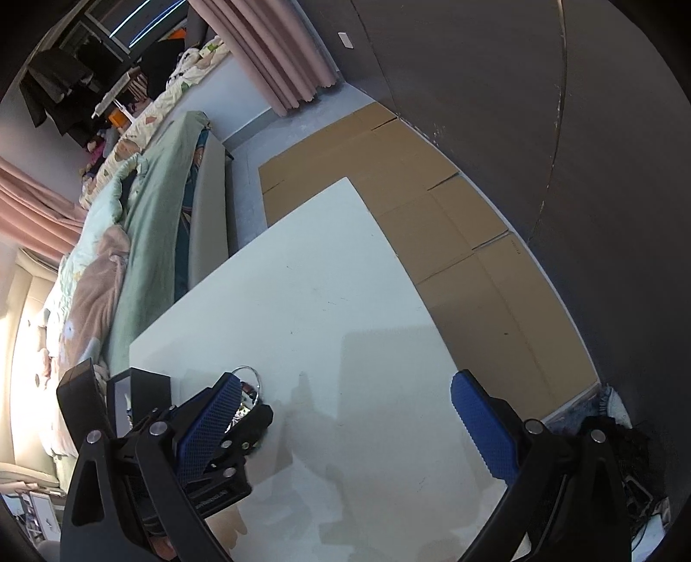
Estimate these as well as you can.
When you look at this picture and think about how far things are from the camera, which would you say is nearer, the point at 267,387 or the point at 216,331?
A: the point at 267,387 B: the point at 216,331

A

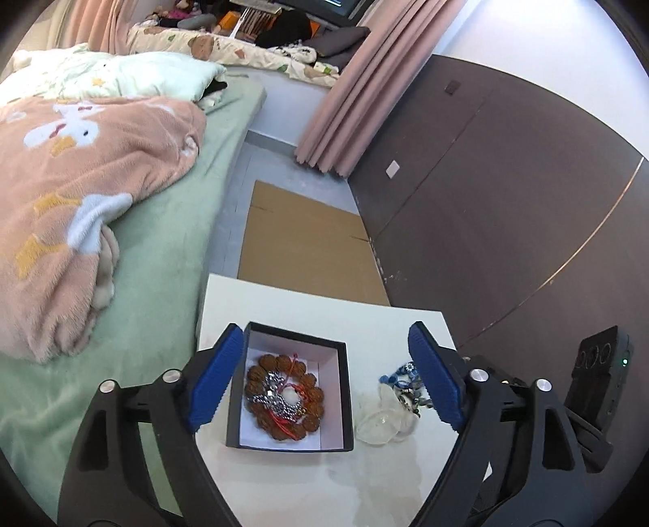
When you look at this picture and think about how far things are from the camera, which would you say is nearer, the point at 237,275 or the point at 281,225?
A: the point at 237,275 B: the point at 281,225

A

